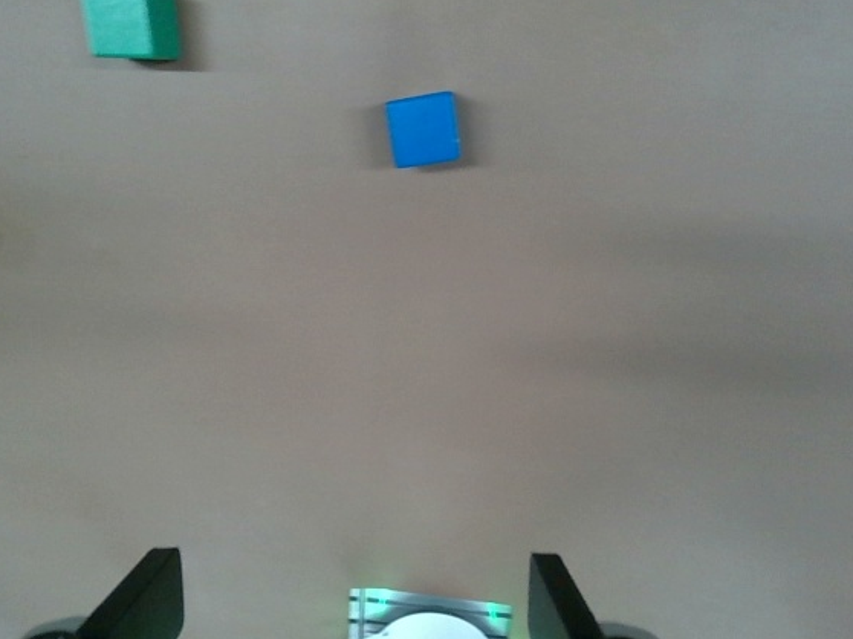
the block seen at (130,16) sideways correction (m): left: 0.185
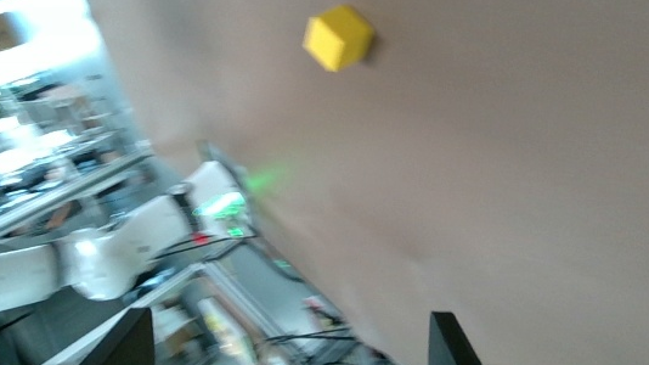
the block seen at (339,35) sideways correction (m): right: 0.028
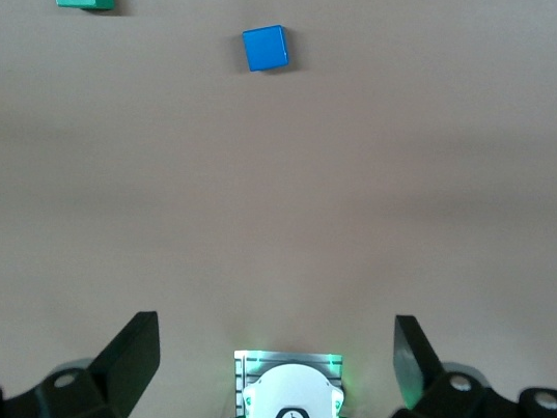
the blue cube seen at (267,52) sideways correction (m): left: 0.037
